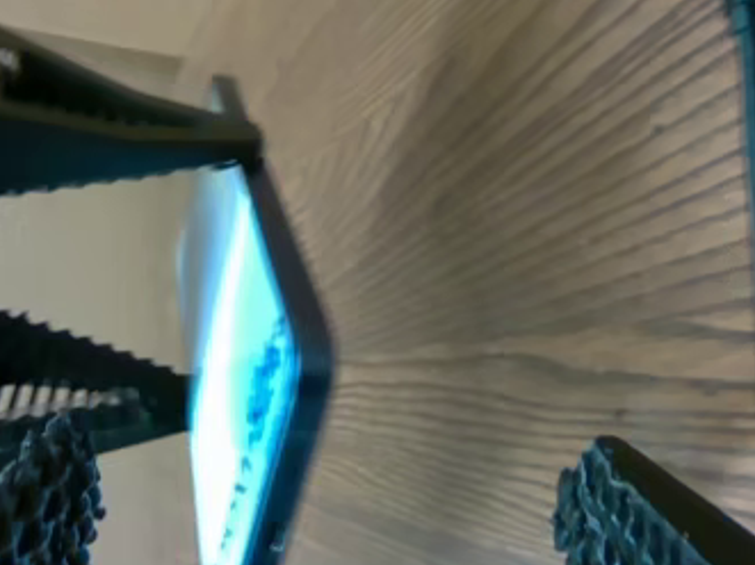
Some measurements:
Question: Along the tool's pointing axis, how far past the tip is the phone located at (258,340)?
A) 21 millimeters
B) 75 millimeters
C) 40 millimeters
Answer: C

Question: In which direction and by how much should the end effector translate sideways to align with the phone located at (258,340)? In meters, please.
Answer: 0.017 meters to the left

